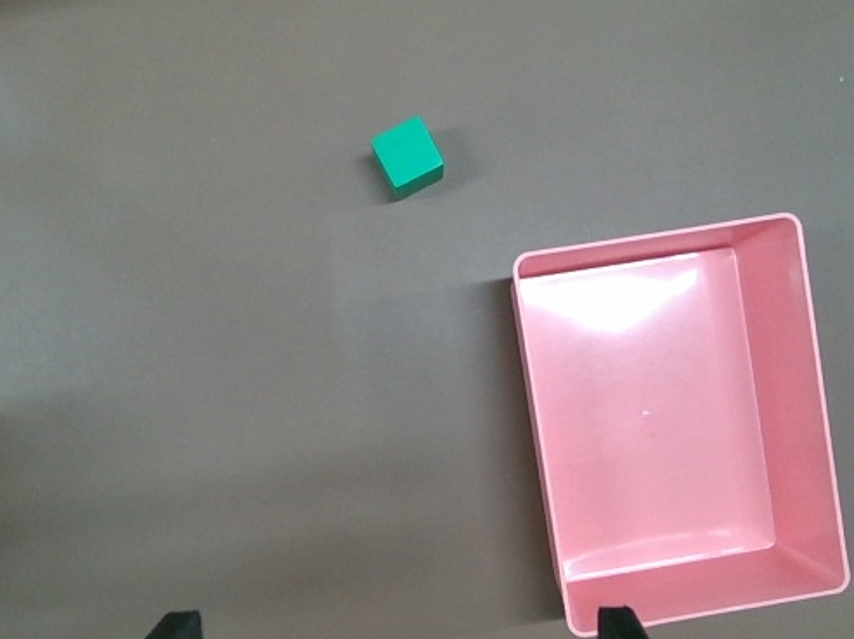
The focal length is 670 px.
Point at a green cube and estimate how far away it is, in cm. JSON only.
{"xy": [409, 156], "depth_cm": 59.0}
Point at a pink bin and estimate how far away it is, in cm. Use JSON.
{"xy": [671, 350], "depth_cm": 64.7}
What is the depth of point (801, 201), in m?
0.643
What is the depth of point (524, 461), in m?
0.649
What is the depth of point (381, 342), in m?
0.642
